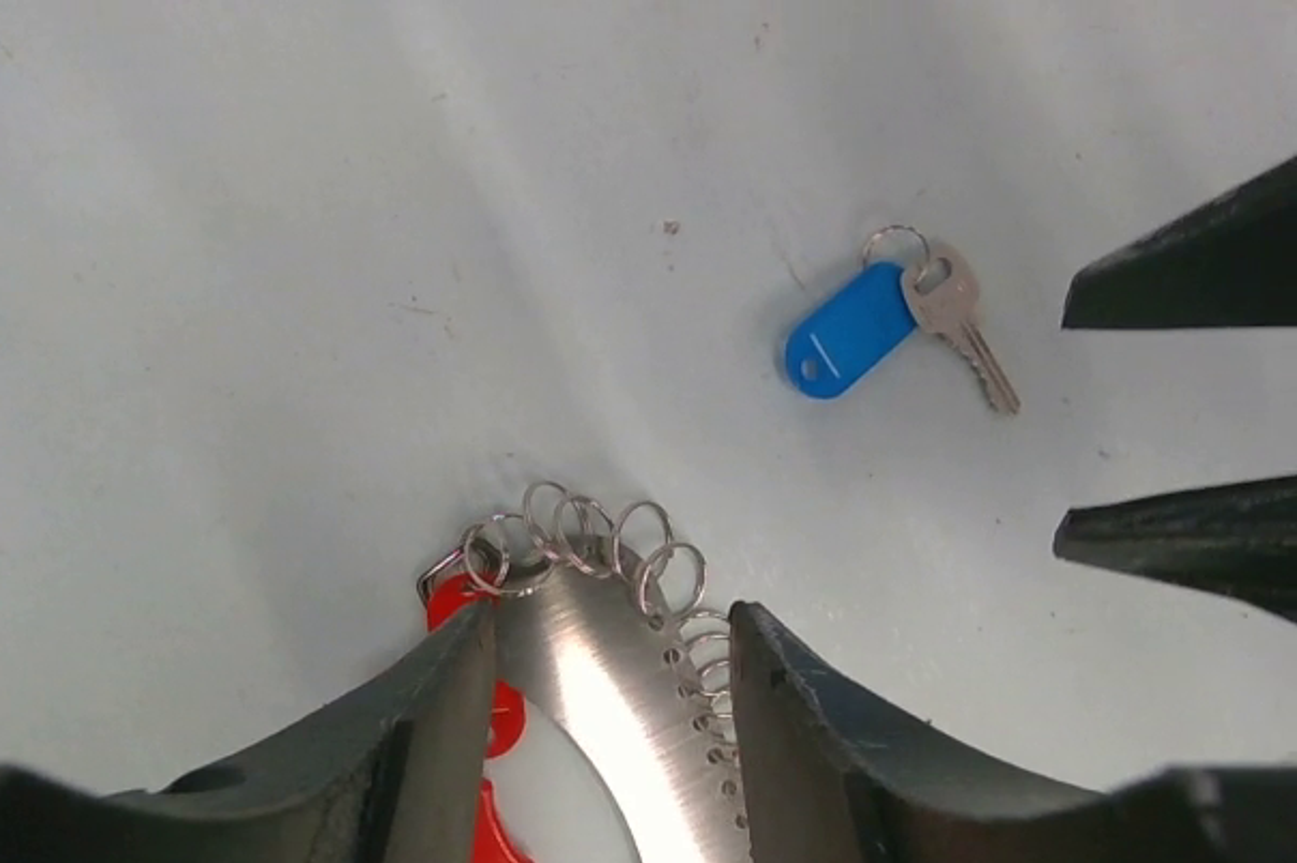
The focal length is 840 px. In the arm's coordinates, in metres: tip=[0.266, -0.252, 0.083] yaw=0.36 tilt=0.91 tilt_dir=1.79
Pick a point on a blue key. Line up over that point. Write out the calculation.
Blue key: pixel (862, 323)
Going straight down, the gripper lands at: (564, 593)
Offset right in the image ~ 0.080 m
Offset up in the image ~ 0.071 m
Image right, in the arm's axes = (cos(yaw), sin(yaw)) = (cos(0.36), sin(0.36)) = (0.936, 0.352)
Image up, in the arm's axes = (-sin(yaw), cos(yaw)) = (-0.352, 0.936)
Move = offset right * image right + offset up * image up = 0.080 * (0.936, 0.352) + 0.071 * (-0.352, 0.936) = (0.050, 0.095) m
New position = tip + move = (0.266, -0.252) + (0.050, 0.095) = (0.316, -0.157) m
Distance to move = sqrt(0.050**2 + 0.095**2) = 0.107 m
Already lined up (within 0.02 m)? 0.107 >= 0.02, so no
